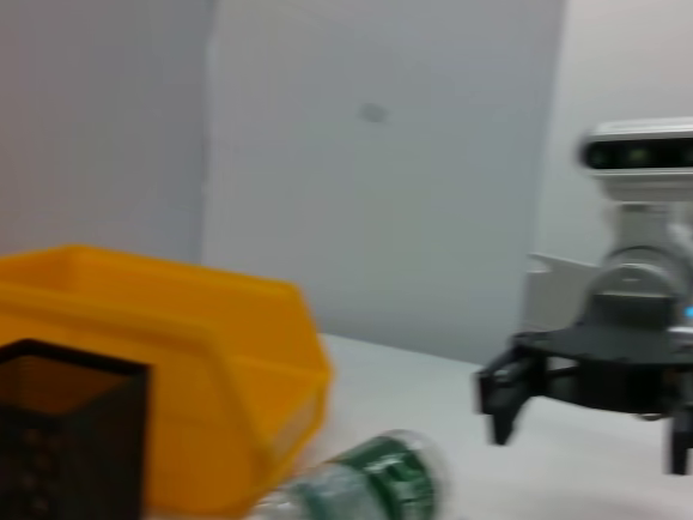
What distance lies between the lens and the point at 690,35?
90.18 inches

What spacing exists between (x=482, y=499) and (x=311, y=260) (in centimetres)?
45.1

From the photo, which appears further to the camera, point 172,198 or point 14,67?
point 172,198

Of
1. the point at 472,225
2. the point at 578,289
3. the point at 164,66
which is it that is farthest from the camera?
the point at 578,289

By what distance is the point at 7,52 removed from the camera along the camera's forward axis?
0.551 meters

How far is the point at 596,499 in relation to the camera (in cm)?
52.2

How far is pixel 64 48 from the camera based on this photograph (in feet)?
2.008

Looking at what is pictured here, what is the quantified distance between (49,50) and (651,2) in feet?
7.111

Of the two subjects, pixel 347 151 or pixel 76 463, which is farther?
pixel 347 151

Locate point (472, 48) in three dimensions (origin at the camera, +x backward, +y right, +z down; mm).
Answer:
(-834, 143, -241)

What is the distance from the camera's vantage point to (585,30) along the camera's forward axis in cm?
233.6

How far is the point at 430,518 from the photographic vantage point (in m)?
0.406

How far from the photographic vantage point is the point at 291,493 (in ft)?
1.170

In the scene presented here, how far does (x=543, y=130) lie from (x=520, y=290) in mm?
190

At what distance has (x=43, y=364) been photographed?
1.196 ft

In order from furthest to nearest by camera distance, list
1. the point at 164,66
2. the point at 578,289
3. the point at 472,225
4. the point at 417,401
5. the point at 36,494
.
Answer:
the point at 578,289, the point at 472,225, the point at 164,66, the point at 417,401, the point at 36,494

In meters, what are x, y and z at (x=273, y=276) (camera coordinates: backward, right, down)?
(-0.909, -0.091, 0.020)

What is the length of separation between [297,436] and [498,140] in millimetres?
498

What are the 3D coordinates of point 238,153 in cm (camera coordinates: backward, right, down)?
(-88.8, -13.1, -12.9)

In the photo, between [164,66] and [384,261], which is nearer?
[164,66]

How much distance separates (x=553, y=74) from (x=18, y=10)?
55.7cm

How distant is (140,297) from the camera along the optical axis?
1.805 ft

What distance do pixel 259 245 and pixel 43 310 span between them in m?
0.491
